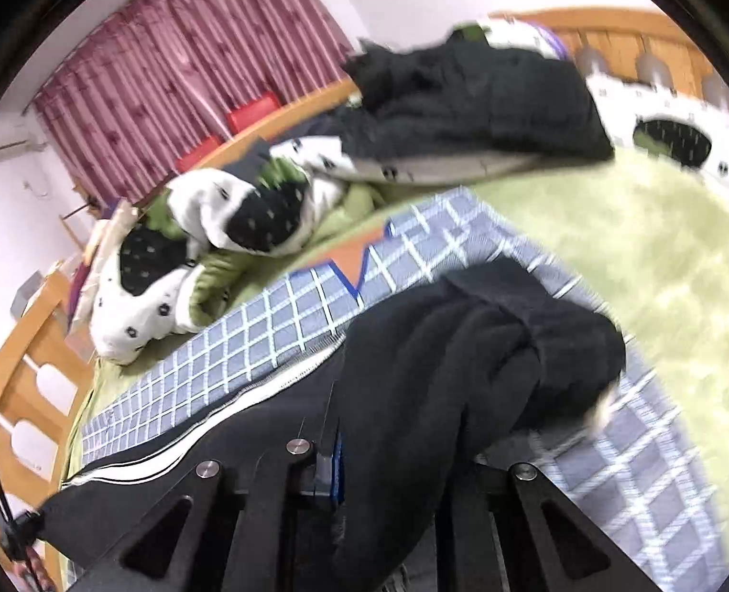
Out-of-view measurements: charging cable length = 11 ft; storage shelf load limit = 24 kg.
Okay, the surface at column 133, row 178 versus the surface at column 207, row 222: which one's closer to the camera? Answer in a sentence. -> Between the surface at column 133, row 178 and the surface at column 207, row 222, the one closer to the camera is the surface at column 207, row 222.
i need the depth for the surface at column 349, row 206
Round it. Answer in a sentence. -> The camera is separated from the surface at column 349, row 206 by 53 centimetres.
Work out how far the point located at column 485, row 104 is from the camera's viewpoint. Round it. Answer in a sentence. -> Looking through the camera, the point located at column 485, row 104 is about 38 centimetres away.
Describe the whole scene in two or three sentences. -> A dark garment with a white stripe lies on a blue-grey checked cloth, on a bed with a pale green cover. Rumpled bedding in black, white and green is piled behind it, near a wooden bed frame and a patterned pinkish-purple curtain. Black gripper parts are visible at the bottom of the view.
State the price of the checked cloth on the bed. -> Can't tell from the photo.
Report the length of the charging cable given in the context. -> The charging cable is 11 ft long.
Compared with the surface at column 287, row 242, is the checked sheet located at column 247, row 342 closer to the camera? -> Yep
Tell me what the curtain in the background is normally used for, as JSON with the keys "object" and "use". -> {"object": "curtain", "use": "covering a window to block light and give privacy"}
